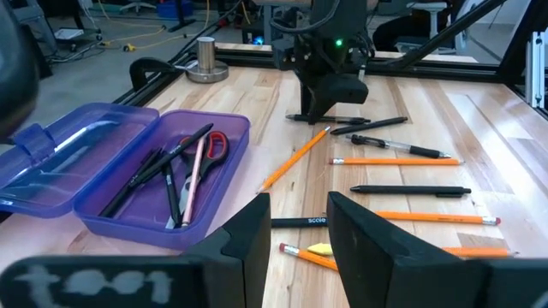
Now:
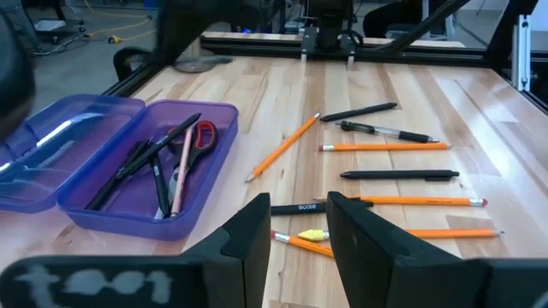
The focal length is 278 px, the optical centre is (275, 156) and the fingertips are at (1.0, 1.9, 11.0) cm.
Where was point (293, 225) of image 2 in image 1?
[303, 238]
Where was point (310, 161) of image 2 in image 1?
[320, 174]
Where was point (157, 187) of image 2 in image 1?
[169, 196]
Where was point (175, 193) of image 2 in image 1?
[187, 203]
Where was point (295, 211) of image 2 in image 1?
[305, 224]
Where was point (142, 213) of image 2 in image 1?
[154, 222]
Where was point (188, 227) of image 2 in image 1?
[199, 237]
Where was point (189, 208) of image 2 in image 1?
[200, 218]
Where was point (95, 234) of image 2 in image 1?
[108, 241]
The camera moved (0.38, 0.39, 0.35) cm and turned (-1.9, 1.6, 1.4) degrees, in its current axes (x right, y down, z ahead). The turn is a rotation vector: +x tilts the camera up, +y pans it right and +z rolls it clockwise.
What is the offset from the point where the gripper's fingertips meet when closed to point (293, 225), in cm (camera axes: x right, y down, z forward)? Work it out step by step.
Same point in image 1: (303, 238)
Lens distortion: small
Without the rotation = (303, 238) rotated by (1.9, -1.6, -1.4) degrees = (297, 227)
Disparity in x = 297 - 293 = 4 px, too small to triangulate
Depth ≈ 29.0 cm
Right of the camera = (x - centre x) · depth / focal length = (293 - 275) · 29.0 / 278 = 1.9 cm
Down from the camera = (y - centre y) · depth / focal length = (225 - 156) · 29.0 / 278 = 7.2 cm
Offset = (right, down, depth) - fingertips = (1.9, 7.2, 29.0) - (1.0, 1.9, 11.0) = (0.9, 5.3, 18.0) cm
Between the fingers? no
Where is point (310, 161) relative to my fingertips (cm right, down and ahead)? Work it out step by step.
Same point in image 1: (320, 174)
Lens distortion: small
Without the rotation = (320, 174) rotated by (1.9, -1.6, -1.4) degrees = (312, 164)
Disparity in y = 164 - 161 = 3 px, too small to triangulate
Depth ≈ 36.9 cm
Right of the camera = (x - centre x) · depth / focal length = (310 - 275) · 36.9 / 278 = 4.6 cm
Down from the camera = (y - centre y) · depth / focal length = (161 - 156) · 36.9 / 278 = 0.7 cm
Offset = (right, down, depth) - fingertips = (4.6, 0.7, 36.9) - (1.0, 1.9, 11.0) = (3.6, -1.2, 25.9) cm
Between the fingers? no
